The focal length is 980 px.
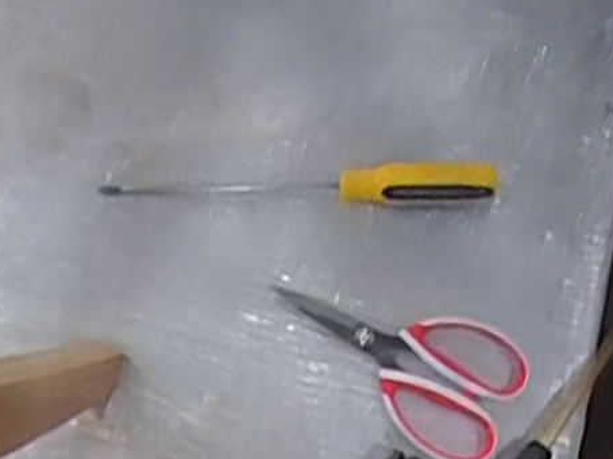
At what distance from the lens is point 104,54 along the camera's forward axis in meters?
0.74

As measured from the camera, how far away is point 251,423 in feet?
2.30

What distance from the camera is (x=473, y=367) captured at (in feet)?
2.31

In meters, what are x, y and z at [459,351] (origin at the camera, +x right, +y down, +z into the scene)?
(0.110, 0.087, 0.703)

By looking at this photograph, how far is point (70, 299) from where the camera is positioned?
715mm

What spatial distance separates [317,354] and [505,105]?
9.31 inches

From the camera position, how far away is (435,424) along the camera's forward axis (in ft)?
2.29

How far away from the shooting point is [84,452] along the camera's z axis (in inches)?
27.28

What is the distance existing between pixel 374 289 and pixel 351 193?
2.83 inches

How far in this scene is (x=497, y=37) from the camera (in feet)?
2.44

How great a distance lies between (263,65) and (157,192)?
127 millimetres

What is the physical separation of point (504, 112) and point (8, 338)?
1.327 ft

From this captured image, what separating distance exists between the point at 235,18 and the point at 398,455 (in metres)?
0.35

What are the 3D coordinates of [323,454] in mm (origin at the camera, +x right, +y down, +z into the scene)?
(12, 159, 697)

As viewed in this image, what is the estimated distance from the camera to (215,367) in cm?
70.8

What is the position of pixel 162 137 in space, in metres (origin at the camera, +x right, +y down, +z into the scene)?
(-0.108, -0.069, 0.730)

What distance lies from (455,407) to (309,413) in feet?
0.34

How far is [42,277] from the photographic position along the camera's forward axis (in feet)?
2.36
